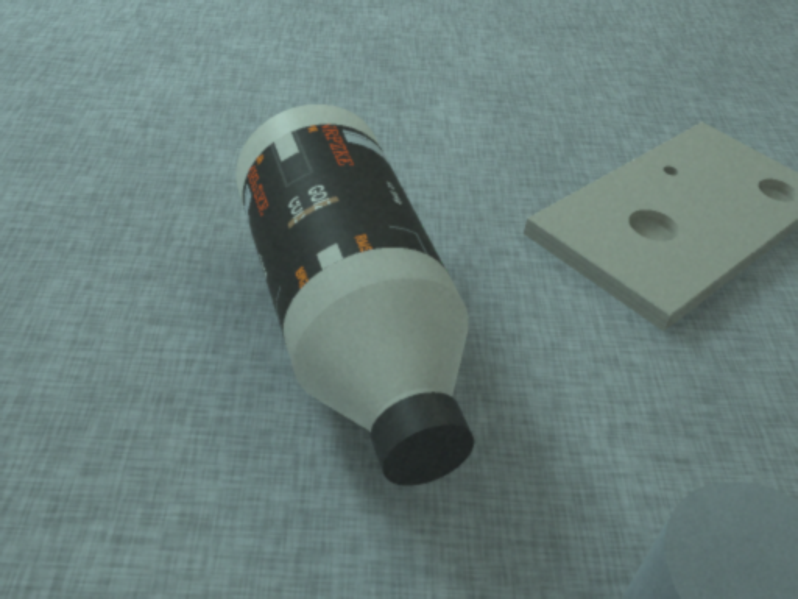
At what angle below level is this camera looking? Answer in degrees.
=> 43°.
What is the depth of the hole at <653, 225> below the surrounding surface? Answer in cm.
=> 0.7cm.
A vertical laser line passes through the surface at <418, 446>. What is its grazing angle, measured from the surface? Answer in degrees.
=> 0°.
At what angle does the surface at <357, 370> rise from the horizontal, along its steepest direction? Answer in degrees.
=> 57°.
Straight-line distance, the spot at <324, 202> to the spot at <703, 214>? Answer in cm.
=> 20.3cm.
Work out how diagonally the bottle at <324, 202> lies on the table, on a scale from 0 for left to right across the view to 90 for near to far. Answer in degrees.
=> 72°.
